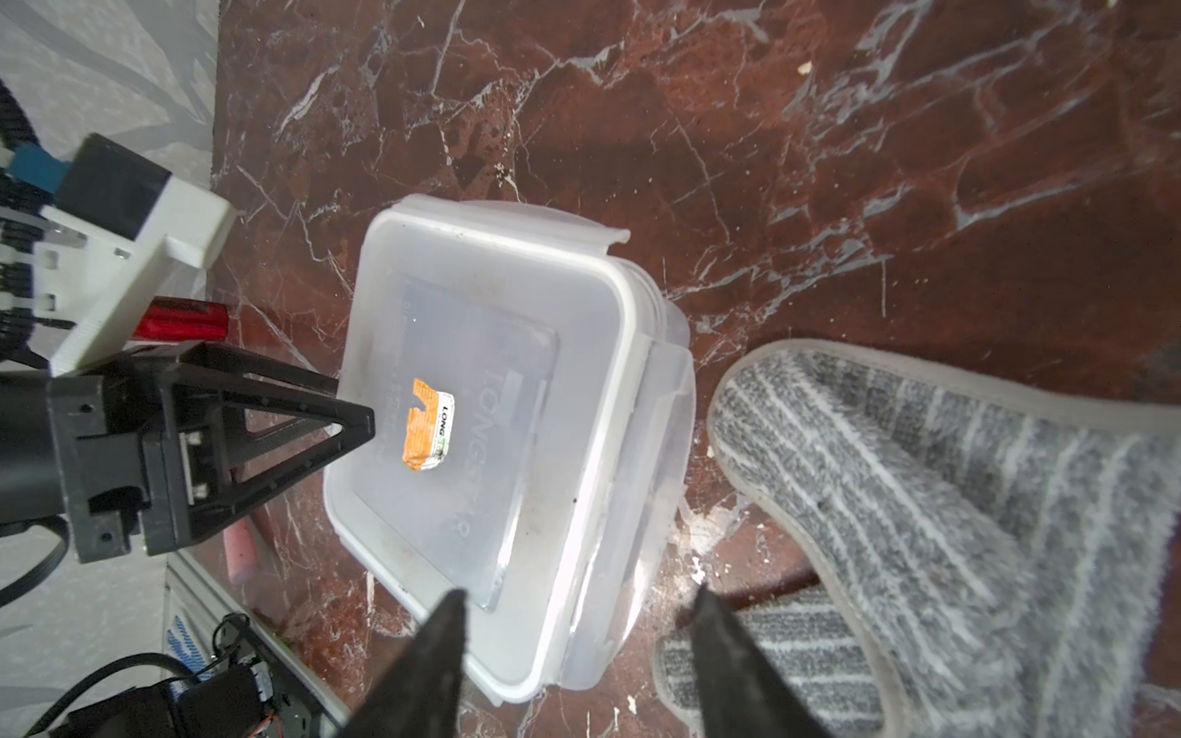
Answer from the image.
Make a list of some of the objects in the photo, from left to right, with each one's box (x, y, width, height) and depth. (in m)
1. red cylindrical object: [132, 297, 97, 46], 0.458 m
2. gray striped cloth: [709, 342, 472, 394], 0.133 m

